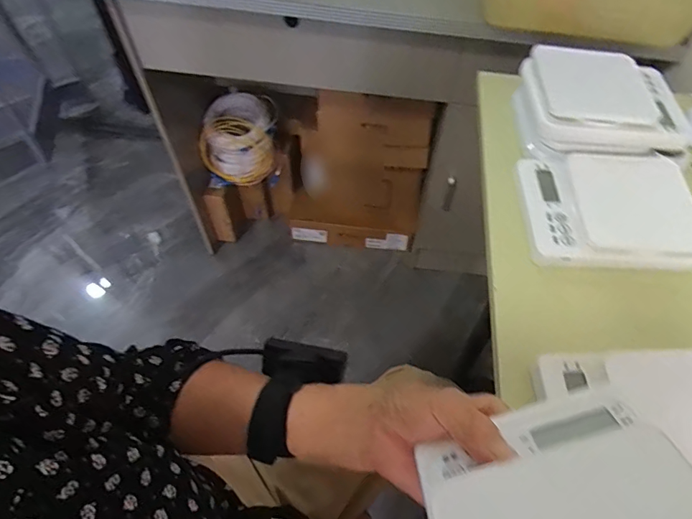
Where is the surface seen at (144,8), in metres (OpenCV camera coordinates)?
(-0.321, -0.403, 0.786)

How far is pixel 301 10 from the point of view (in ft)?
2.433

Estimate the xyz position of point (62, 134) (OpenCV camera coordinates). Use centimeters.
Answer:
(-104.7, -45.9, 181.3)

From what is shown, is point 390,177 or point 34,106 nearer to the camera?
point 390,177

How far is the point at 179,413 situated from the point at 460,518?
22.8cm

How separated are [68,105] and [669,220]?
188.7cm

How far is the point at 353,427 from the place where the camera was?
1.013 ft

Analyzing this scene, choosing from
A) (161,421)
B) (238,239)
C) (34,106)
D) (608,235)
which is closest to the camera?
(161,421)

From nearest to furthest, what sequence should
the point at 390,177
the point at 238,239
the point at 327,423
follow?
1. the point at 327,423
2. the point at 390,177
3. the point at 238,239

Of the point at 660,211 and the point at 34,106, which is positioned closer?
the point at 660,211

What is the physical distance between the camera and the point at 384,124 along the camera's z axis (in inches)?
40.42

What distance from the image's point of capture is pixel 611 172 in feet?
1.545

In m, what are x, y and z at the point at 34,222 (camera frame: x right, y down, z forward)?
(-0.969, -0.110, 1.518)

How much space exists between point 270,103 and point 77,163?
801mm

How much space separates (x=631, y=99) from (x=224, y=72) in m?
0.694

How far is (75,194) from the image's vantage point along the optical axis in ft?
5.378

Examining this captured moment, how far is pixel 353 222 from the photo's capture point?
52.47 inches

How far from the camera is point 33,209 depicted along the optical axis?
60.01 inches

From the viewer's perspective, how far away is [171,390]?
1.179 feet

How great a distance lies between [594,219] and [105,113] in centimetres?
188.5

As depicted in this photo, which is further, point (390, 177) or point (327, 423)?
point (390, 177)

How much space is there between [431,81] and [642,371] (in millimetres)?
680

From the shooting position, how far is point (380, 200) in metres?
1.262
